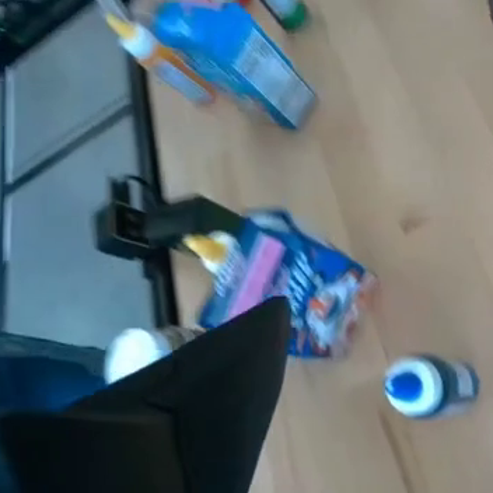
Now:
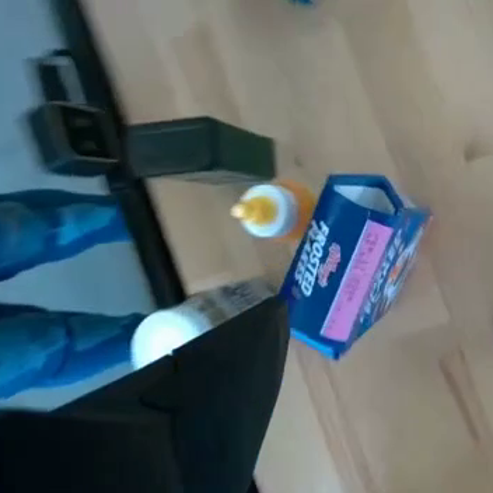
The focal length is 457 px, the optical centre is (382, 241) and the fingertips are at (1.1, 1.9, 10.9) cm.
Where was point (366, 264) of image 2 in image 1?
[260, 270]
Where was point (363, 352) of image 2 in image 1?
[313, 402]
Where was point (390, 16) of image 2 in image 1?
[351, 132]
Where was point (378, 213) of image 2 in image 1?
[275, 233]
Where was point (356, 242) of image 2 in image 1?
[256, 255]
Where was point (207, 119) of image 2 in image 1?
[200, 198]
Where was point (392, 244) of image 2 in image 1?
[296, 265]
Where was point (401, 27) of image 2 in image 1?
[359, 138]
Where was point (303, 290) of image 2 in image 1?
[219, 294]
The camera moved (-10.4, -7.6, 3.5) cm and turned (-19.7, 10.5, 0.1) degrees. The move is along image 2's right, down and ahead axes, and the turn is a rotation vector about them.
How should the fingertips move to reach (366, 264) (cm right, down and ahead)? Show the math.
Same point in image 1: (260, 270)
Lens distortion: small
With the camera's turn undone = (260, 270) rotated by (19.7, -10.5, -0.1) degrees = (157, 105)
Parallax in x = 157 − 366 = -209 px
Pixels from centre = 157 − 382 = -225 px
Depth = (focal length × move right − pixels from centre × move ahead) / parallax = (457 × (-10.4) − (-225) × 3.5) / (-209) = (-4752.8 − (-787.5)) / (-209) = -3965.3 / (-209) = 19.0 cm
Right of the camera = (x − centre x) × depth / focal length = (366 − 382) × 19.0 / 457 = -0.7 cm
Down from the camera = (y − centre y) × depth / focal length = (264 − 241) × 19.0 / 457 = 1.0 cm
From the fingertips = (right, down, depth) − fingertips = (-0.7, 1.0, 19.0) − (1.1, 1.9, 10.9) = (-1.8, -0.9, 8.1) cm
Between the fingers? no
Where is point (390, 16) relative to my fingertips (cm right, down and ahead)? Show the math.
Same point in image 1: (351, 132)
Lens distortion: small
With the camera's turn undone = (351, 132) rotated by (19.7, -10.5, -0.1) degrees = (251, -65)
Parallax in x = 251 − 390 = -139 px
Pixels from centre = 251 − 382 = -131 px
Depth = (focal length × move right − pixels from centre × move ahead) / parallax = (457 × (-10.4) − (-131) × 3.5) / (-139) = (-4752.8 − (-458.5)) / (-139) = -4294.3 / (-139) = 30.9 cm
Right of the camera = (x − centre x) × depth / focal length = (390 − 382) × 30.9 / 457 = 0.5 cm
Down from the camera = (y − centre y) × depth / focal length = (16 − 241) × 30.9 / 457 = -15.2 cm
From the fingertips = (right, down, depth) − fingertips = (0.5, -15.2, 30.9) − (1.1, 1.9, 10.9) = (-0.6, -17.1, 20.0) cm
Between the fingers? no
